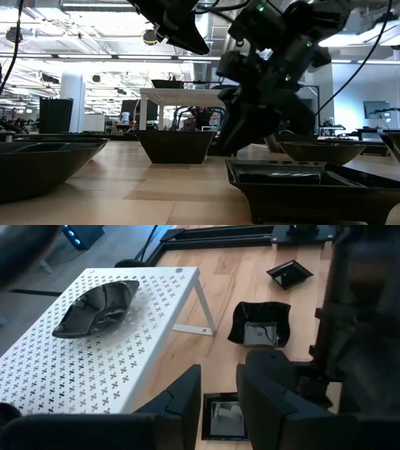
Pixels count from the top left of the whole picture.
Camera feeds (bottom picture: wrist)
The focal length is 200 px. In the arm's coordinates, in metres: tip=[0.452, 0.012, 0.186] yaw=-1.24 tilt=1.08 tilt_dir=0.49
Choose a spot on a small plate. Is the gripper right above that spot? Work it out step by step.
Small plate: pixel (222, 416)
Spot straight below the gripper: (235, 410)
Offset right in the picture: about -0.035 m
Offset up in the picture: about 0.044 m, after correcting for the viewing angle (in raw pixels, the point is below the landing spot)
Picture right, in the arm's axes = (cos(yaw), sin(yaw)) = (cos(-1.24), sin(-1.24)) = (0.325, -0.946)
Picture up, in the arm's axes = (-sin(yaw), cos(yaw)) = (0.946, 0.325)
Move = offset right * picture right + offset up * picture up = -0.035 * (0.325, -0.946) + 0.044 * (0.946, 0.325) = (0.030, 0.047) m
Target = tip + move = (0.452, 0.012) + (0.030, 0.047) = (0.482, 0.059) m
Distance to move = sqrt(0.030^2 + 0.047^2) = 0.056 m
Lined up (within 0.02 m)? 0.056 >= 0.02, so no
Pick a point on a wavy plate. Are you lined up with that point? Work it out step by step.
Wavy plate: pixel (259, 333)
Spot straight below the gripper: (235, 410)
Offset right in the picture: about 0.039 m
Offset up in the picture: about 0.175 m
Picture right, in the arm's axes = (cos(yaw), sin(yaw)) = (cos(-1.24), sin(-1.24)) = (0.325, -0.946)
Picture up, in the arm's axes = (-sin(yaw), cos(yaw)) = (0.946, 0.325)
Move = offset right * picture right + offset up * picture up = 0.039 * (0.325, -0.946) + 0.175 * (0.946, 0.325) = (0.178, 0.020) m
Target = tip + move = (0.452, 0.012) + (0.178, 0.020) = (0.630, 0.032) m
Distance to move = sqrt(0.178^2 + 0.020^2) = 0.179 m
Lined up (within 0.02 m)? 0.179 >= 0.02, so no
